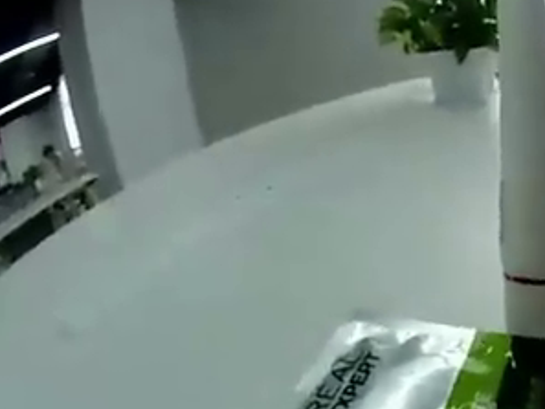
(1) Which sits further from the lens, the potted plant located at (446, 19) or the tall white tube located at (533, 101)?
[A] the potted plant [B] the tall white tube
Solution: [A] the potted plant
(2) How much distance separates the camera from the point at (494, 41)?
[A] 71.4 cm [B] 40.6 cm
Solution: [A] 71.4 cm
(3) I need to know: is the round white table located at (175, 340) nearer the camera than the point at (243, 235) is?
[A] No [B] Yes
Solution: [B] Yes
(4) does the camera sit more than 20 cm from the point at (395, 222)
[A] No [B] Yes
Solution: [B] Yes
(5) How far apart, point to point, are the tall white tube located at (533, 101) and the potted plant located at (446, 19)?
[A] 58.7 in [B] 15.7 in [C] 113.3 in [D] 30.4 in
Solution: [D] 30.4 in
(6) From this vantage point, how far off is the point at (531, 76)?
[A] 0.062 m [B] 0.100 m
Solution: [B] 0.100 m
